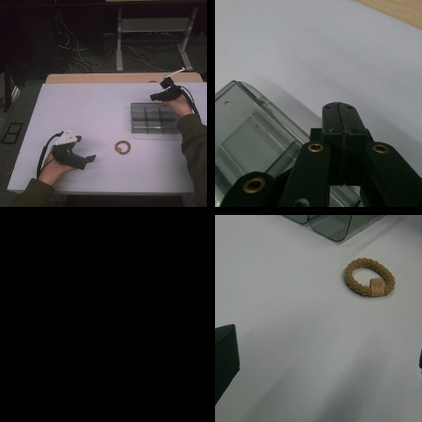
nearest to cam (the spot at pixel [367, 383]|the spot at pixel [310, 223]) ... The spot at pixel [367, 383].
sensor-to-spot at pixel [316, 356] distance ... 13.6 cm.
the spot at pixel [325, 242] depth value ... 23.9 cm.
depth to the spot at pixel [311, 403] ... 11.5 cm.
